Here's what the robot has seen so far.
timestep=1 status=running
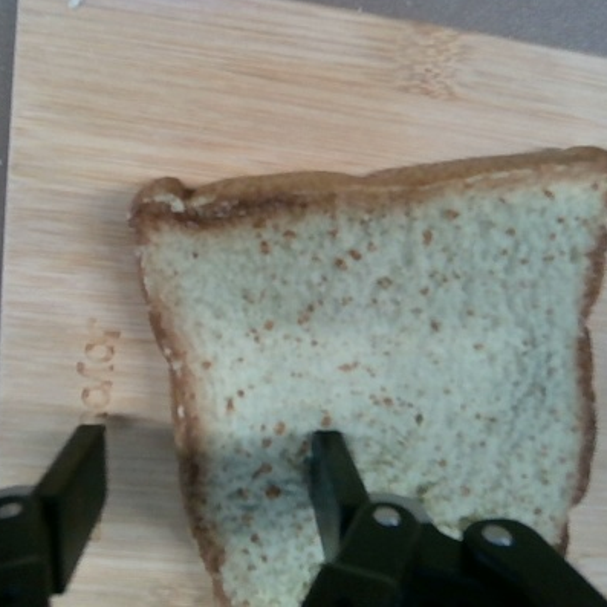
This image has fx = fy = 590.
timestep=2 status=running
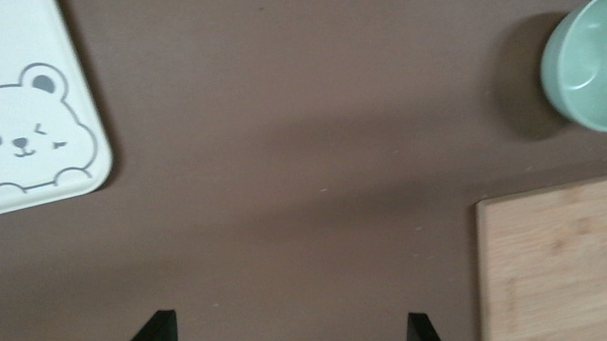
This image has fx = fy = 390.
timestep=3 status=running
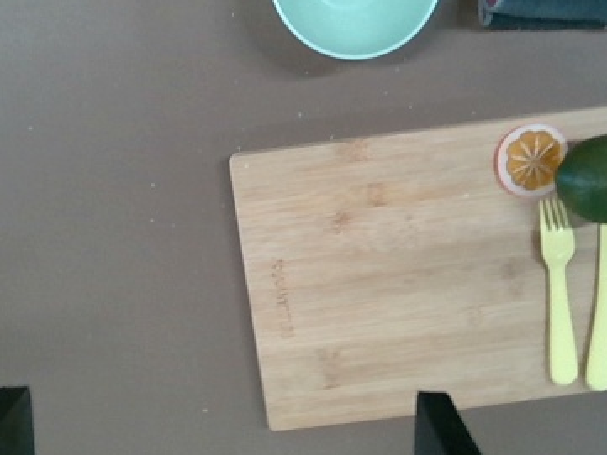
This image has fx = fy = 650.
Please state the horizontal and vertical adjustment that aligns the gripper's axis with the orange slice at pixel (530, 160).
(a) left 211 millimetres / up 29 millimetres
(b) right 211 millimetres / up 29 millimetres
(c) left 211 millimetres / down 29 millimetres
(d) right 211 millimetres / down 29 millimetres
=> (b)
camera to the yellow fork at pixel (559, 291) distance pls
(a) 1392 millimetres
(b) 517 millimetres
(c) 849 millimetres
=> (b)
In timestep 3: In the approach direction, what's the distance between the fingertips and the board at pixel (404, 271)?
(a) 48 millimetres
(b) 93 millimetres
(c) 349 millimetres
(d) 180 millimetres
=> (c)
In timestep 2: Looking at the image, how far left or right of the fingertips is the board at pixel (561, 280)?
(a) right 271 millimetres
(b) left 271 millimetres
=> (a)
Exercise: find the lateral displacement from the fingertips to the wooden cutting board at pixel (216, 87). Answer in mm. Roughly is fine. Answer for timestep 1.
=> right 2 millimetres
